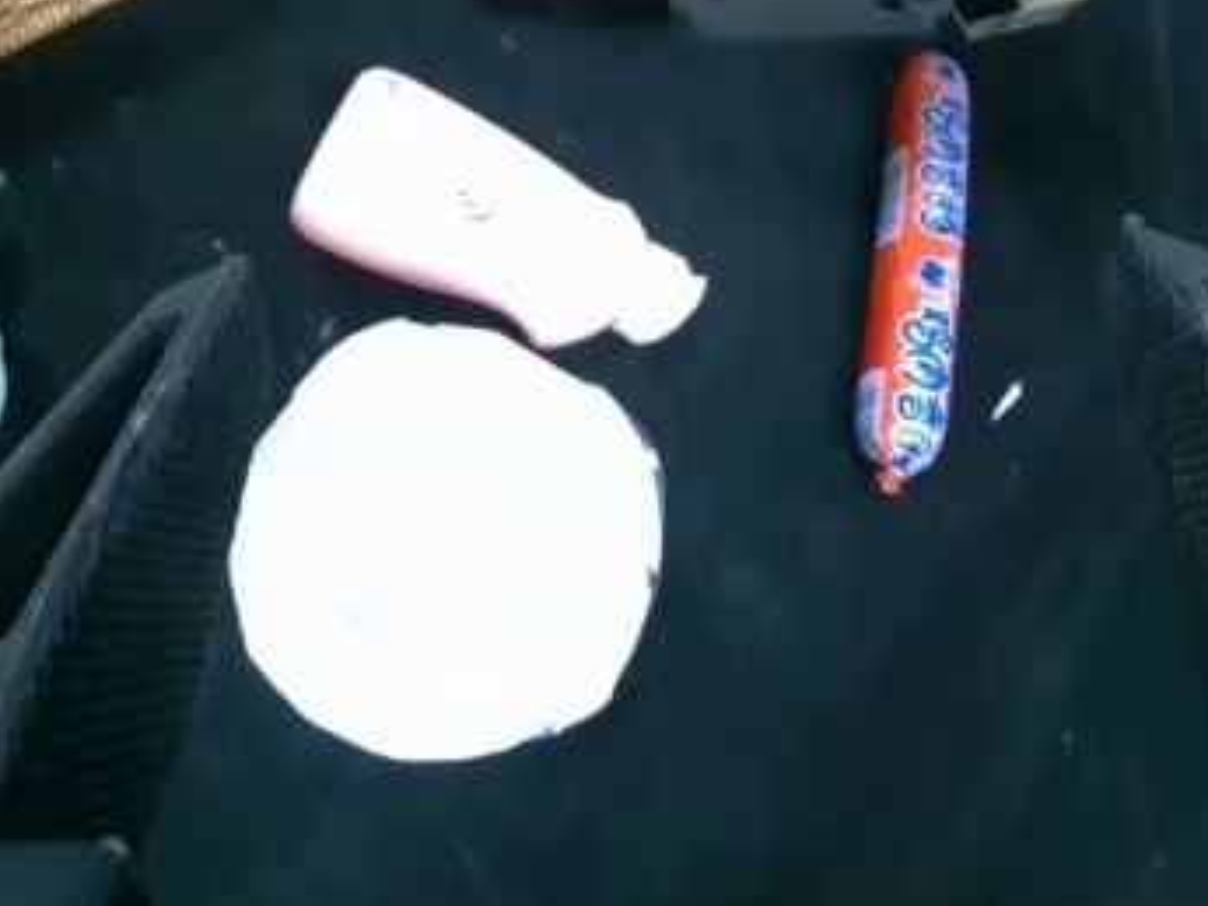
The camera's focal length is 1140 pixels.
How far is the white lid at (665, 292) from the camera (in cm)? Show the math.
Physical size ≈ 2.8 cm
Endpoints: (644, 342), (682, 255)
Apparent size = √((682 − 644)² + (342 − 255)²) = 95 px
Distance from the camera = focal length × physical size ÷ apparent size = 1140 × 2.8 ÷ 95 = 33.6 cm
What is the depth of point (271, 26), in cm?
33.5
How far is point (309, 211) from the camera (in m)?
0.29
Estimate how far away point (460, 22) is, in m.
0.36
